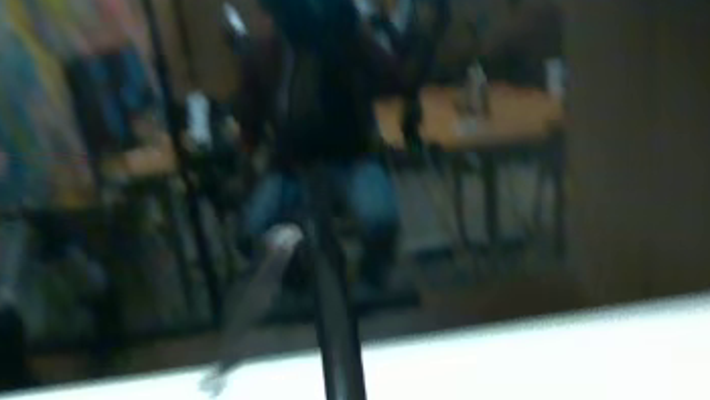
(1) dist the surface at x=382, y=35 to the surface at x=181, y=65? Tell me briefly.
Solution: Straight line: 173 mm.
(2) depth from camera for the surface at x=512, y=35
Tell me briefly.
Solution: Approximately 570 mm.
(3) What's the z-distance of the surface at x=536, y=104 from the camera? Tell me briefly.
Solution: The surface at x=536, y=104 sits about 585 mm away.
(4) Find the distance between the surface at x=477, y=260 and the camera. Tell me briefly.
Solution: Roughly 620 mm from the viewpoint.
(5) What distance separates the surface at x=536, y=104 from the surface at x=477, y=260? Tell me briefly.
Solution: It comes to 150 mm.
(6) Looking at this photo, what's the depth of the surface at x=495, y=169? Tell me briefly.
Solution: The depth is 599 mm.
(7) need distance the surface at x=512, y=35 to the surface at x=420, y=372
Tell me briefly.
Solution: approx 298 mm
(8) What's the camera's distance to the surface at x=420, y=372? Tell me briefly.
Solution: Around 568 mm.
